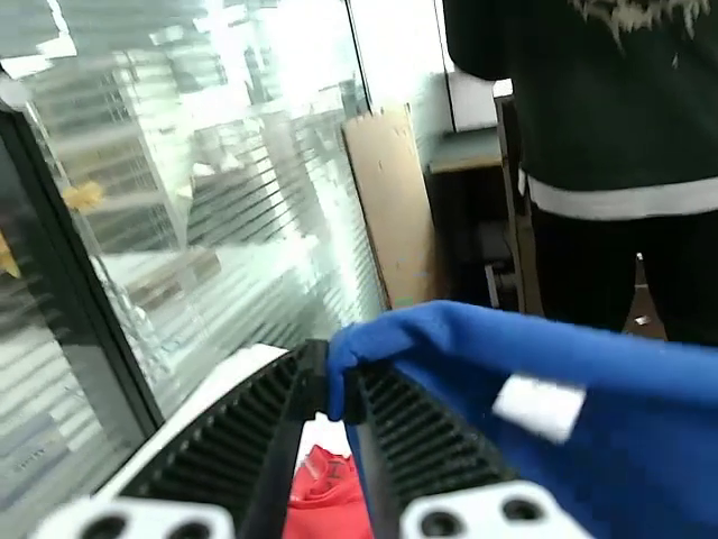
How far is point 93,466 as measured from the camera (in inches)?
24.77

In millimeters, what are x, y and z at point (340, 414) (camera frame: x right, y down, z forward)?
(-4, 36, 125)

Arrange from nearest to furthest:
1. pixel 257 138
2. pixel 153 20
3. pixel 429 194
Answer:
1. pixel 153 20
2. pixel 257 138
3. pixel 429 194

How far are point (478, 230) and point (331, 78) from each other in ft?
2.782

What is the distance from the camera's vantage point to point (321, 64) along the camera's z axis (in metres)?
1.302

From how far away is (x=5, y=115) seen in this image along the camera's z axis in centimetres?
57.0

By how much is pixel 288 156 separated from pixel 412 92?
891mm

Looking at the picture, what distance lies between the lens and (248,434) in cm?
9.3

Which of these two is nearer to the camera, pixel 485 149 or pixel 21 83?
pixel 21 83

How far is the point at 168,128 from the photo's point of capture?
0.820 metres

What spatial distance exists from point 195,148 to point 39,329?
0.404 m

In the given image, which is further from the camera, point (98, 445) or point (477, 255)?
point (477, 255)

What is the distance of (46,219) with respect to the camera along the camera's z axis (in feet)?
1.978

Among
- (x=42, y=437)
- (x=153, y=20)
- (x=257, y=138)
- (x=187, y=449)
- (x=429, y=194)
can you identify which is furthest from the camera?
(x=429, y=194)

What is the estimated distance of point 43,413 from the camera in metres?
0.585

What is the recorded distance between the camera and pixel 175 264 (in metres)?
0.799

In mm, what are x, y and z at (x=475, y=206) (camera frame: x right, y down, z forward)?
(431, -234, 1875)

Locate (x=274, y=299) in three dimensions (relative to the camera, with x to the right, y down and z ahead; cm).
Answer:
(-17.0, 6.1, 102.2)

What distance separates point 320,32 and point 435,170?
23.04 inches

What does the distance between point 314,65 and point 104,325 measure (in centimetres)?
87.2

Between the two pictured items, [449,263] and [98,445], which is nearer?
[98,445]

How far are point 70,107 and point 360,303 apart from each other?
846mm

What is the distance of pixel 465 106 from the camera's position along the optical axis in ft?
7.623
